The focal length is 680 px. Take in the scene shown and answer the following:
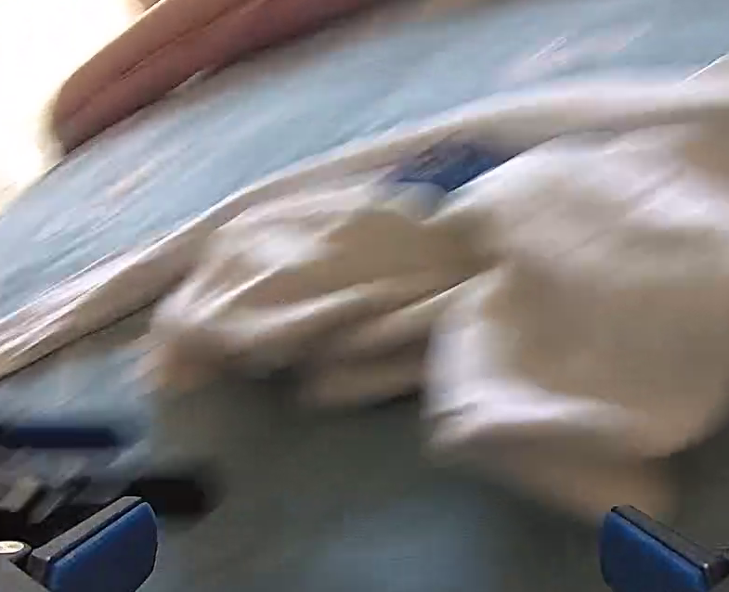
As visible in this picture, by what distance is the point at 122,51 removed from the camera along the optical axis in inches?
52.43

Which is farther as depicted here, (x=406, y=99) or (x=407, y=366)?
(x=406, y=99)

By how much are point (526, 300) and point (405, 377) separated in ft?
0.219

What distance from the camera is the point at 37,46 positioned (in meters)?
2.103

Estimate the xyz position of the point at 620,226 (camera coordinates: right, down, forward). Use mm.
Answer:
(78, -22, 201)

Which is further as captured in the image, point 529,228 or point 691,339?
point 529,228

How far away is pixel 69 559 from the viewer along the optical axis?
0.095m

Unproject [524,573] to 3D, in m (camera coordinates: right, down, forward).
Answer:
(0.045, 0.078, 0.180)

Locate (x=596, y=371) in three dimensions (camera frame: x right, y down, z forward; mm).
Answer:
(65, 21, 187)

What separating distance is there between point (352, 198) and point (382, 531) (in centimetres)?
13.7

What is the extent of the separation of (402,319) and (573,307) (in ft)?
0.238

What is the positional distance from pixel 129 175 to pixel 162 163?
64 millimetres

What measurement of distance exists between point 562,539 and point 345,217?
0.511ft

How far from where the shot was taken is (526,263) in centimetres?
21.2

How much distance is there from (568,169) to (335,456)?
0.134 metres

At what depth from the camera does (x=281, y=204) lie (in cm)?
31.6

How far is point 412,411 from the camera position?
255 millimetres

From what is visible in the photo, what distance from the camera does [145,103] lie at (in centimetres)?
130.6

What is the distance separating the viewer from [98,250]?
62.9 centimetres

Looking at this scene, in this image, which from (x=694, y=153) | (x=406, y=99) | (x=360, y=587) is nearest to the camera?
(x=360, y=587)

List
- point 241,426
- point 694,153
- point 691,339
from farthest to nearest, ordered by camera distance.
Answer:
point 241,426 > point 694,153 > point 691,339

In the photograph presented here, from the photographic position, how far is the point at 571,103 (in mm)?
301
